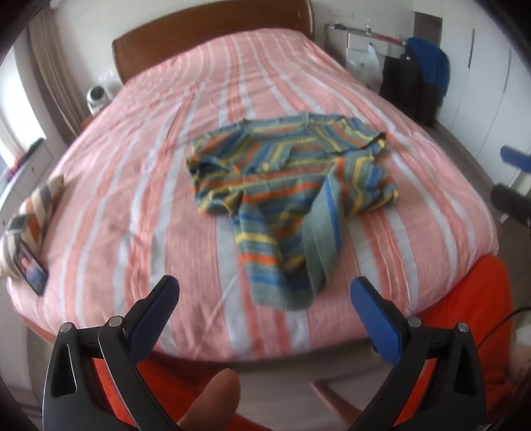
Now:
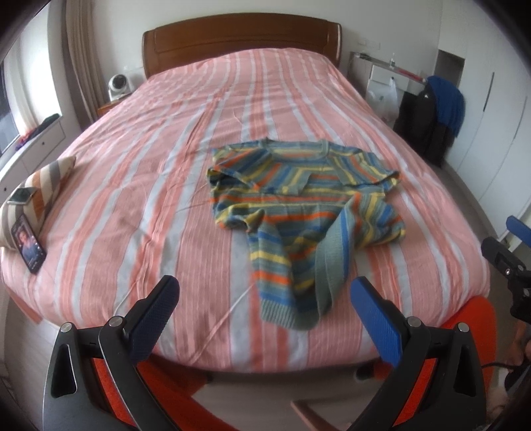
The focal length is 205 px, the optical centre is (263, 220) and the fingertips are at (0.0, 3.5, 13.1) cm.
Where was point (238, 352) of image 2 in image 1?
[237, 340]
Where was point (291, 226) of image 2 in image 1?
[274, 203]
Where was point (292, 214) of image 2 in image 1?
[274, 190]
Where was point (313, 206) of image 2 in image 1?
[296, 179]
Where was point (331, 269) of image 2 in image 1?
[321, 242]
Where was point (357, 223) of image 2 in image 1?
[343, 190]
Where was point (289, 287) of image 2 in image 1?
[279, 266]
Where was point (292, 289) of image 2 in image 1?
[282, 269]
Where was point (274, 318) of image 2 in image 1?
[266, 301]
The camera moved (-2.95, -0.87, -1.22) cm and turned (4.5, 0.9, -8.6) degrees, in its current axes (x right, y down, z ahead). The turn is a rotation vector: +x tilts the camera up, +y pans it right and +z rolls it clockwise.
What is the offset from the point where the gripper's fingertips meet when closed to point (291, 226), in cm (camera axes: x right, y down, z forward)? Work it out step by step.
Same point in image 1: (274, 203)
Lens distortion: small
Without the rotation = (274, 203) rotated by (-4.5, -0.9, 8.6) degrees = (272, 221)
Parallax in x = 272 − 291 = -19 px
Pixels from centre = 272 − 263 = 9 px
Depth = (focal length × move right − pixels from centre × move ahead) / parallax = (205 × (-2.95) − 9 × (-1.22)) / (-19) = (-604.75 − (-10.98)) / (-19) = -593.77 / (-19) = 31.3 cm
Right of the camera = (x − centre x) × depth / focal length = (291 − 263) × 31.3 / 205 = 4.3 cm
Down from the camera = (y − centre y) × depth / focal length = (226 − 220) × 31.3 / 205 = 0.9 cm
From the fingertips = (right, down, depth) − fingertips = (4.3, 0.9, 31.3) − (0.0, 3.5, 13.1) = (4.3, -2.6, 18.2) cm
Between the fingers? no
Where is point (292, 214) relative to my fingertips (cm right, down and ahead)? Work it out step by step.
Same point in image 1: (274, 190)
Lens distortion: small
Without the rotation = (274, 190) rotated by (-4.5, -0.9, 8.6) degrees = (274, 208)
Parallax in x = 274 − 292 = -18 px
Pixels from centre = 274 − 263 = 11 px
Depth = (focal length × move right − pixels from centre × move ahead) / parallax = (205 × (-2.95) − 11 × (-1.22)) / (-18) = (-604.75 − (-13.42)) / (-18) = -591.33 / (-18) = 32.9 cm
Right of the camera = (x − centre x) × depth / focal length = (292 − 263) × 32.9 / 205 = 4.7 cm
Down from the camera = (y − centre y) × depth / focal length = (214 − 220) × 32.9 / 205 = -1.0 cm
From the fingertips = (right, down, depth) − fingertips = (4.7, -1.0, 32.9) − (0.0, 3.5, 13.1) = (4.7, -4.5, 19.8) cm
Between the fingers? no
